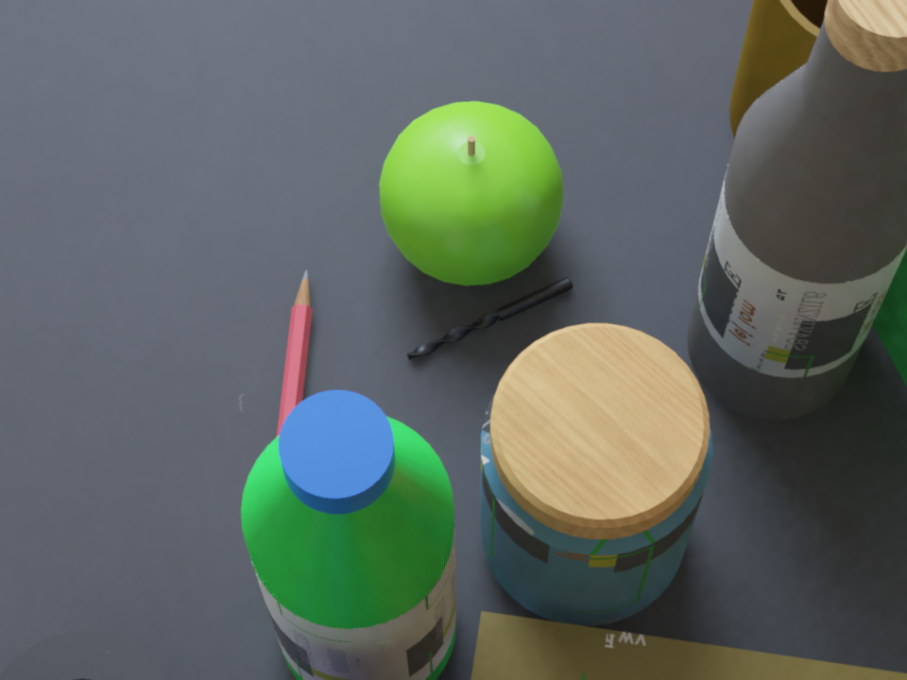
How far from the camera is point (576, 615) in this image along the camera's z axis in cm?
67.2

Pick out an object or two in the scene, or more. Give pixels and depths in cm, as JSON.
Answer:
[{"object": "jar", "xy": [592, 472], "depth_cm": 59.9}]

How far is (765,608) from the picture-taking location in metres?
0.692

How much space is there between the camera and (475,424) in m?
0.719

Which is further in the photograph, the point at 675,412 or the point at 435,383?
the point at 435,383

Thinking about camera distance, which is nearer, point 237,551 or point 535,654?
point 535,654

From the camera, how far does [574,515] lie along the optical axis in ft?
1.948

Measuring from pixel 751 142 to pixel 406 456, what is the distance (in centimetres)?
13.9

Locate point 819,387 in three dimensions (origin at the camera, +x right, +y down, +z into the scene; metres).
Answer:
(0.125, 0.016, 0.697)

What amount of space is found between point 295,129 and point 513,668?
23.0 cm

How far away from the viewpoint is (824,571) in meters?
0.697

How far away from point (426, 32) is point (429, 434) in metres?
0.165

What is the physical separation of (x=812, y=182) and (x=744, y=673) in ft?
0.561

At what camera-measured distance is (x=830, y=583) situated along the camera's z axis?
69.5 cm

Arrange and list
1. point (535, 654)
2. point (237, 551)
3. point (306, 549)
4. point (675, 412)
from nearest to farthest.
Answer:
point (306, 549) → point (675, 412) → point (535, 654) → point (237, 551)

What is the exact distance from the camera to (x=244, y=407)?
722 mm

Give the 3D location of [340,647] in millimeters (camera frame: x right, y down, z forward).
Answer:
(-33, 91, 601)

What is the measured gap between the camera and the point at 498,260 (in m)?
0.702
